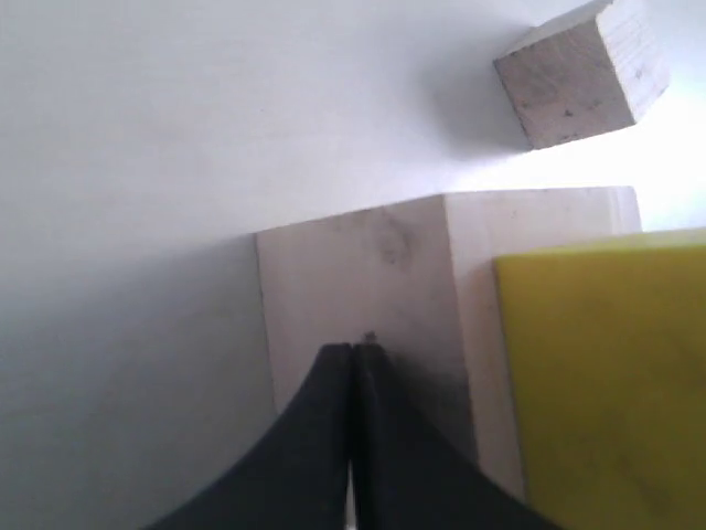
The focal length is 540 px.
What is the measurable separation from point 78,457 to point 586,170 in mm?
268

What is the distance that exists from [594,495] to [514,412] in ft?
0.06

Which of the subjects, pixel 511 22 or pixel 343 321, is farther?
pixel 511 22

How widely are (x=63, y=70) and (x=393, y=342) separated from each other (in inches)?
4.23

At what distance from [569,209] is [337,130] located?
0.291 ft

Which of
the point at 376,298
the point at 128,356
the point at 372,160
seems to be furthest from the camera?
the point at 372,160

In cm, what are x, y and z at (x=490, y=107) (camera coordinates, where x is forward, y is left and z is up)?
(24.8, -6.3, 6.0)

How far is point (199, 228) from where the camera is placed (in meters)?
0.16

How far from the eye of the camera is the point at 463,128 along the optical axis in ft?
0.77

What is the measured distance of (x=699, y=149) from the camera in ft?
1.30

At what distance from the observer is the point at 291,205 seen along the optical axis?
0.18 m

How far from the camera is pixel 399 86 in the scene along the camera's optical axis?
21.4 cm

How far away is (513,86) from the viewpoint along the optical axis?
0.25m

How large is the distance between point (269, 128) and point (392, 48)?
6.9 centimetres

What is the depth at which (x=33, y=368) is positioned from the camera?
0.13 metres

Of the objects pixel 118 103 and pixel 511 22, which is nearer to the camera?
pixel 118 103

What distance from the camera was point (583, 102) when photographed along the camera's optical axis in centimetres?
23.6

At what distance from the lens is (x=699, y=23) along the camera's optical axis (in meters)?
0.42

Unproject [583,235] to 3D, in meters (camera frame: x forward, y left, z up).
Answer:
(0.136, -0.058, 0.001)

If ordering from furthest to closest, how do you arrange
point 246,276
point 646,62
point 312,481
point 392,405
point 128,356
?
point 646,62 > point 246,276 > point 128,356 > point 392,405 > point 312,481

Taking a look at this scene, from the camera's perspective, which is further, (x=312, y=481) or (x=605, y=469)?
(x=605, y=469)

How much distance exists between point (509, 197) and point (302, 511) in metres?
0.08

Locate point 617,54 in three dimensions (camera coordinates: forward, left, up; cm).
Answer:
(22.3, -10.8, 7.5)
